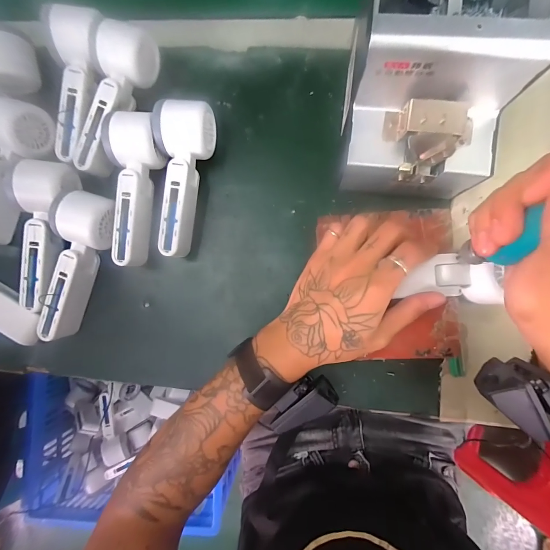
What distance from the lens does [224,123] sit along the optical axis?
0.363 metres

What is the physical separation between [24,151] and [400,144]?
39.2 centimetres

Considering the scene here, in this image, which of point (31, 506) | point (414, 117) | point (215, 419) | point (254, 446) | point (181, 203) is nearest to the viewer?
point (414, 117)

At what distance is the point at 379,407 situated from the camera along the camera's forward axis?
0.335 m

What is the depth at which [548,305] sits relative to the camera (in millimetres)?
177

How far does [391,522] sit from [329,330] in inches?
9.52

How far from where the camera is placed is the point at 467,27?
202mm

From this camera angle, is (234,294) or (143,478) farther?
(234,294)

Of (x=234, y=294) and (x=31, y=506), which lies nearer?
(x=234, y=294)

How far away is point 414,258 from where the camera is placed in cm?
25.2

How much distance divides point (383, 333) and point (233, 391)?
0.472 feet

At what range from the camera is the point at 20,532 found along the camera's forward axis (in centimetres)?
96.4

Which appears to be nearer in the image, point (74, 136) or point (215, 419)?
point (215, 419)

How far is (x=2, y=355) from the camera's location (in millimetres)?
432

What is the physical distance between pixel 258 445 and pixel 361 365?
9.83 inches

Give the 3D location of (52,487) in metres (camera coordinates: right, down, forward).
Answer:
(-0.517, 0.493, 0.714)

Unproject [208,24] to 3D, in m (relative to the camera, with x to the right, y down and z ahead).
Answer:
(-0.076, -0.288, 0.354)

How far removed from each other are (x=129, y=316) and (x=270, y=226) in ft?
0.645

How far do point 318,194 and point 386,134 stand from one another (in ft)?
0.339

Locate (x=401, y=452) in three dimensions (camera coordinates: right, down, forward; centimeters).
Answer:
(17.7, 24.8, 43.0)

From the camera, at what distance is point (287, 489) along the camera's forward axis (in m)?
0.403

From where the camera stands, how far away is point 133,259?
338 millimetres

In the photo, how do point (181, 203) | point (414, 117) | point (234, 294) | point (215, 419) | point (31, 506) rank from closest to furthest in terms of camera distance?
point (414, 117) → point (215, 419) → point (181, 203) → point (234, 294) → point (31, 506)
